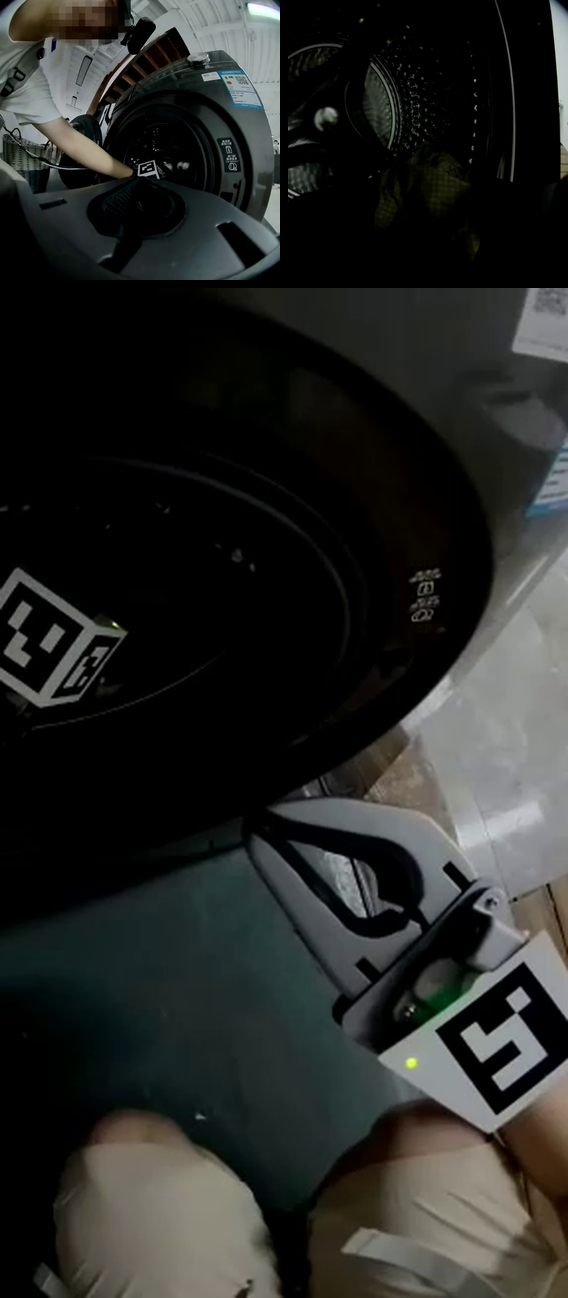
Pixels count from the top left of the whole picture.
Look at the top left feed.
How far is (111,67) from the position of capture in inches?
61.64

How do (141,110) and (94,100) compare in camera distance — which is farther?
(94,100)

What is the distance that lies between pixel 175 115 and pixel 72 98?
4.431 m

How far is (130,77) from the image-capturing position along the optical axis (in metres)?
1.374

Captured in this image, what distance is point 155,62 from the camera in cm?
122.5

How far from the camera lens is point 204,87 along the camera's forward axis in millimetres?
128

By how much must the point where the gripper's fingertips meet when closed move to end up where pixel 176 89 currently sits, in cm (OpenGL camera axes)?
(9.6, 17.7, -6.9)

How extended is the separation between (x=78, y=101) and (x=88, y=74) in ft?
6.860

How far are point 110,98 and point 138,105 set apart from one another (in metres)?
1.649

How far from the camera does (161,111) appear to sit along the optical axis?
0.205 m

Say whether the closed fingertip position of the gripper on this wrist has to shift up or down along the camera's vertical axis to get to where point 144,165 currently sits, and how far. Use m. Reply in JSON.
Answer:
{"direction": "down", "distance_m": 0.037}

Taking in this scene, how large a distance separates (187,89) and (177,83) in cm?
4.8

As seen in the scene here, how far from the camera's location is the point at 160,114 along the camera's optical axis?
20.8cm

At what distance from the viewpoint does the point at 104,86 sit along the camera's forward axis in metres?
1.753

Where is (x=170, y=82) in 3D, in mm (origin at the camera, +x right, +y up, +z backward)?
(87, 164, -200)

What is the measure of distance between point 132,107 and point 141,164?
21.5 centimetres

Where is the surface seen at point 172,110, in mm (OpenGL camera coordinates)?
(77, 70, -180)

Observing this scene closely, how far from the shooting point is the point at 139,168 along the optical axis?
26.5 centimetres

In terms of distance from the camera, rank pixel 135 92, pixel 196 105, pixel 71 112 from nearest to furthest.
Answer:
pixel 196 105
pixel 135 92
pixel 71 112

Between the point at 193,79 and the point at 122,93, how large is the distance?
66.76 inches

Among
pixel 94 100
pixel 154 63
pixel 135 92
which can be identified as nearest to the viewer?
pixel 135 92

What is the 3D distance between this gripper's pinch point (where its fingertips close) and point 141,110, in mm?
216

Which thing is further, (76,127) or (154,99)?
(76,127)

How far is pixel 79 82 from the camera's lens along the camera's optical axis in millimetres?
1926

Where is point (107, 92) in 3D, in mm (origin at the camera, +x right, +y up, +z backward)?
(-670, 962, -1461)

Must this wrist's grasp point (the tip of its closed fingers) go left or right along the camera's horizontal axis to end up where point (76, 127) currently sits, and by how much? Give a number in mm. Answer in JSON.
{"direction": "left", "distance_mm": 355}
